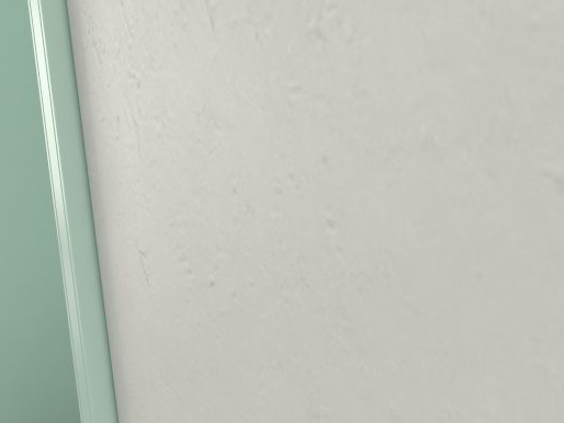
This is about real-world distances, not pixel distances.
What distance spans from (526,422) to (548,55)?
107 millimetres

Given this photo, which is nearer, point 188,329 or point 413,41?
point 413,41

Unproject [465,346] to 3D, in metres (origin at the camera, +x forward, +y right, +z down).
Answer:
(0.31, 0.06, 0.04)

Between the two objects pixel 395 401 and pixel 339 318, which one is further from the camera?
pixel 339 318

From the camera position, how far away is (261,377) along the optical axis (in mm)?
475

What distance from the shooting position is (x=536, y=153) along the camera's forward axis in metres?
0.26

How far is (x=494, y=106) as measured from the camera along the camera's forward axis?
0.91ft

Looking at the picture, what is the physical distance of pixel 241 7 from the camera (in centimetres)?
43

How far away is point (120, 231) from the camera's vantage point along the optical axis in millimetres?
682

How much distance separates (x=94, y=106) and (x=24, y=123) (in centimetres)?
87

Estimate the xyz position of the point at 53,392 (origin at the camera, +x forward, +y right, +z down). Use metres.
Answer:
(1.58, -0.37, 0.29)

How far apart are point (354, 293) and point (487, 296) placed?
85 millimetres

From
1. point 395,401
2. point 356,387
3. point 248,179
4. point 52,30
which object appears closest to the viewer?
point 395,401

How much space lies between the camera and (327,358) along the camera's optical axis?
41 cm

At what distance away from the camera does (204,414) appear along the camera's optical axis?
1.86 ft

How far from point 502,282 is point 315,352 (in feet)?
0.46

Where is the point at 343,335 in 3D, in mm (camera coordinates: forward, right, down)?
(388, 24, 49)

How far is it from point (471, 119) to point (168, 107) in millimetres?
283

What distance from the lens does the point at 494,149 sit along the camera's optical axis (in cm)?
28

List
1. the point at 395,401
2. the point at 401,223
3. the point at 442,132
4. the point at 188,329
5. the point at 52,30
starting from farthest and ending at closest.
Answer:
the point at 52,30
the point at 188,329
the point at 395,401
the point at 401,223
the point at 442,132

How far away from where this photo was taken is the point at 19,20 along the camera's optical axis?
151 centimetres

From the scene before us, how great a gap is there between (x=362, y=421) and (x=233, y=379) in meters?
0.14

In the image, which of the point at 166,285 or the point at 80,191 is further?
the point at 80,191
